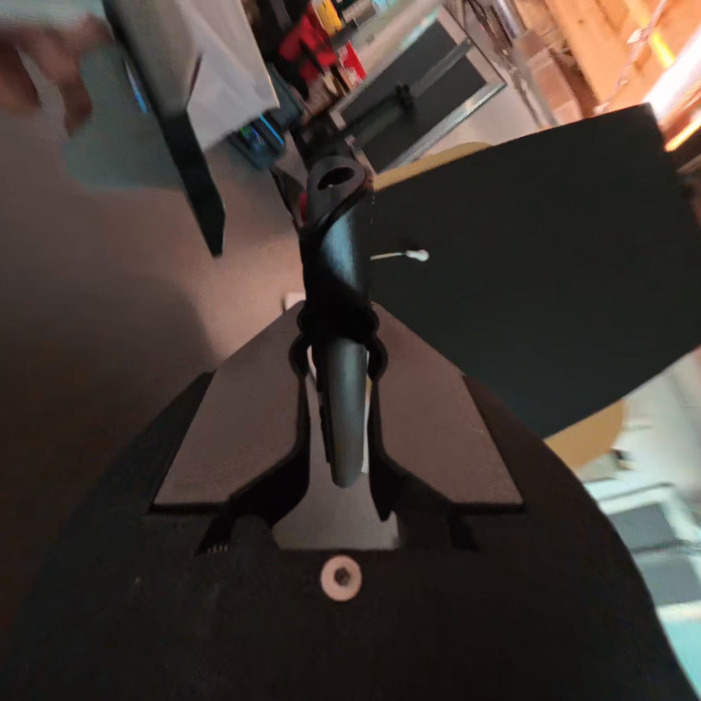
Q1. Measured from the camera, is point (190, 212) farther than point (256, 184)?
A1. No.

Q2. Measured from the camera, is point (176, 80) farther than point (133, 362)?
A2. No.

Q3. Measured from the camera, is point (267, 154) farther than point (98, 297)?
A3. Yes.

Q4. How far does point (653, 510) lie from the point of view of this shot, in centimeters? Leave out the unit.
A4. 69

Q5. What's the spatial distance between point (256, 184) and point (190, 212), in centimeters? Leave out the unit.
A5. 18

